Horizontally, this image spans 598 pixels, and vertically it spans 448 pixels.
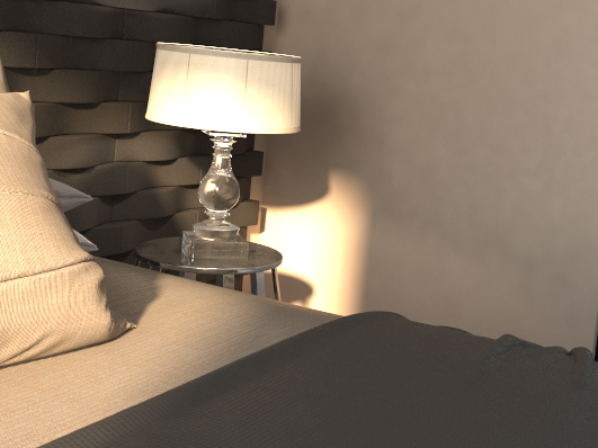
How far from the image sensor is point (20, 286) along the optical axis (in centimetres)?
157

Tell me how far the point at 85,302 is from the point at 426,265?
2348 mm

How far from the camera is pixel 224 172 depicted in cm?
311

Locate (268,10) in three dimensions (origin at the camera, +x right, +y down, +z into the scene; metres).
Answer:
(-0.12, -0.83, 3.88)

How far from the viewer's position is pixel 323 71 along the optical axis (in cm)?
401

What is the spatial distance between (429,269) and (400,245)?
153mm

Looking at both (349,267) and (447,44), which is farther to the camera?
(349,267)

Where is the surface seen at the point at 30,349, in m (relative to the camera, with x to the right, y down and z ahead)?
(-0.41, 0.19, 1.63)

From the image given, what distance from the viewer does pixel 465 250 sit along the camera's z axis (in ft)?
12.4

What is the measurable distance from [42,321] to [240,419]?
0.38 metres

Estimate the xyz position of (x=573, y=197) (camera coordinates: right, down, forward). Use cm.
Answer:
(99, -9, 351)

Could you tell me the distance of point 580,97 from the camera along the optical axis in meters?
3.45

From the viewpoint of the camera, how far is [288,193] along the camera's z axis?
13.7ft

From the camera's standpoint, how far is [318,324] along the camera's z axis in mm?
1984

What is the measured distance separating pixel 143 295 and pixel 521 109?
1957mm

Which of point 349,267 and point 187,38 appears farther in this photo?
point 349,267

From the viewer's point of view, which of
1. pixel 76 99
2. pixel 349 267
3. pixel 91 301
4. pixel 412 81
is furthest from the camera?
pixel 349 267

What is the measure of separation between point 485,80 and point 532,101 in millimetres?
200

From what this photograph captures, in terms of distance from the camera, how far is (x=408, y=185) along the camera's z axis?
3867 millimetres

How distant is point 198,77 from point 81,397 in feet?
4.94

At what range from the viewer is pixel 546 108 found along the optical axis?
3525 mm

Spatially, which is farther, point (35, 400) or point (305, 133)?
point (305, 133)

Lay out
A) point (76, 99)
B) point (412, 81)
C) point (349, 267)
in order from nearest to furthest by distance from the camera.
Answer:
point (76, 99) < point (412, 81) < point (349, 267)
